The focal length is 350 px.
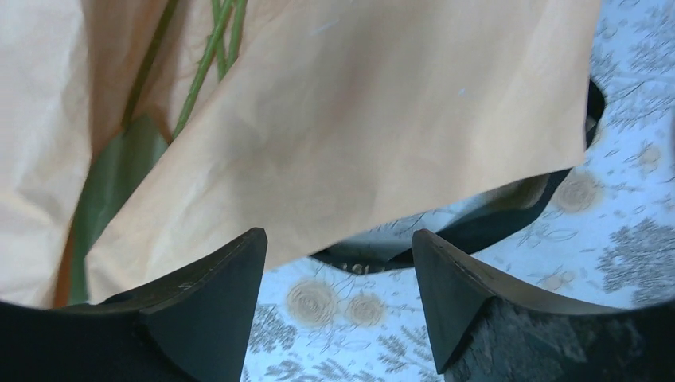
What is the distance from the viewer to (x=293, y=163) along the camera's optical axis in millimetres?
242

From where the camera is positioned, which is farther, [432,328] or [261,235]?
[261,235]

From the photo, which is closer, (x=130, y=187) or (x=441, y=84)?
(x=441, y=84)

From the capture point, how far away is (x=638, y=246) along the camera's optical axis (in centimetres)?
23.8

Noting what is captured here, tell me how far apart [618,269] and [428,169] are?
0.153 m

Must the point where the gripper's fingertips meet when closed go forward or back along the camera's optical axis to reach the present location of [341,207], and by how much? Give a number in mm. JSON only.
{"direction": "forward", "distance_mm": 100}

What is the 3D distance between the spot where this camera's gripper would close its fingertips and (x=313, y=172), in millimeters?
103

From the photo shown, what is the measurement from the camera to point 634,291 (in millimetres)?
244

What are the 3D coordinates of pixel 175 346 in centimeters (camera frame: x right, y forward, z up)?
(-3.4, 7.1, -3.2)

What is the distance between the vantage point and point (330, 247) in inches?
10.08

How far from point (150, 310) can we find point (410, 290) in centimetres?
22.0

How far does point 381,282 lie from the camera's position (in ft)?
0.852

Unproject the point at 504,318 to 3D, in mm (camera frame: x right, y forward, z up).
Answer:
(33, 68, -25)

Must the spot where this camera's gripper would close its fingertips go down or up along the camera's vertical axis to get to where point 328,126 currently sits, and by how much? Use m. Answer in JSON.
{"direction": "up", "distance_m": 0.065}

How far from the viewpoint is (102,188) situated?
0.834 ft

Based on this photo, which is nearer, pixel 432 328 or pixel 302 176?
pixel 432 328

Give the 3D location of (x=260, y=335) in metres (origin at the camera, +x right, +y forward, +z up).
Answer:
(-0.065, 0.277, -0.114)

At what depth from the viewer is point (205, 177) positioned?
221 millimetres

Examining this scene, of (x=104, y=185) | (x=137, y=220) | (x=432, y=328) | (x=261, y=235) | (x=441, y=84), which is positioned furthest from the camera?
(x=104, y=185)

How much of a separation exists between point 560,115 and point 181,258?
0.265 m

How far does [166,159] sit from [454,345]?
0.624 feet

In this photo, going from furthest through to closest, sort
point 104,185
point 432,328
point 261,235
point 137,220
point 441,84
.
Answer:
point 104,185
point 441,84
point 137,220
point 261,235
point 432,328

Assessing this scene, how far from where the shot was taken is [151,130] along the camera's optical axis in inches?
9.84

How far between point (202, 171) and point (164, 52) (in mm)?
95

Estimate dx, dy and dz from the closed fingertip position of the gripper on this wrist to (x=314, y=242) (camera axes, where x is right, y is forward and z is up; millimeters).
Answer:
(-19, 105, -17)

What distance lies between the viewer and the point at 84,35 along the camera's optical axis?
0.455 ft

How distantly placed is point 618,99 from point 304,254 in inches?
9.31
